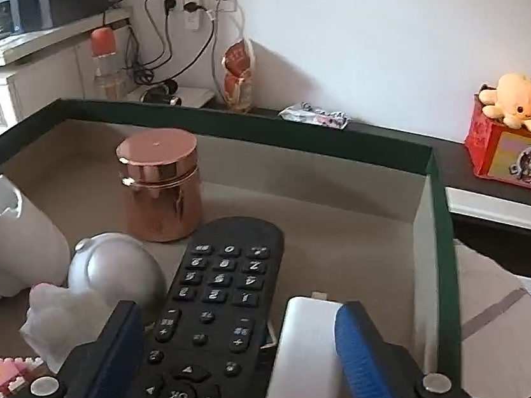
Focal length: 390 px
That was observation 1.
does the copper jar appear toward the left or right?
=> left
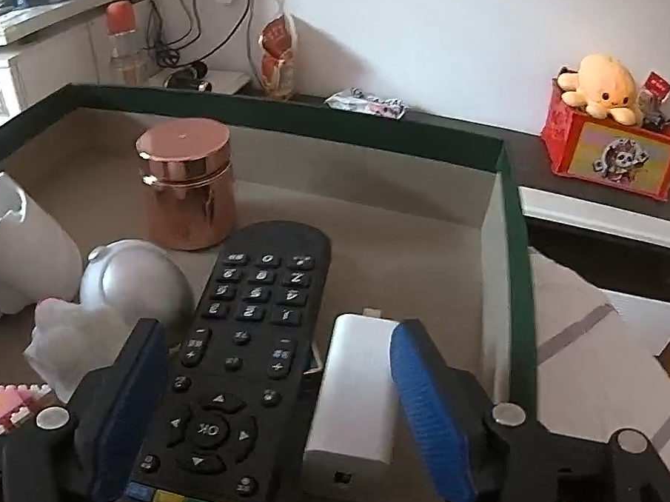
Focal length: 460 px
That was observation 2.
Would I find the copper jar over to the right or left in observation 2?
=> left
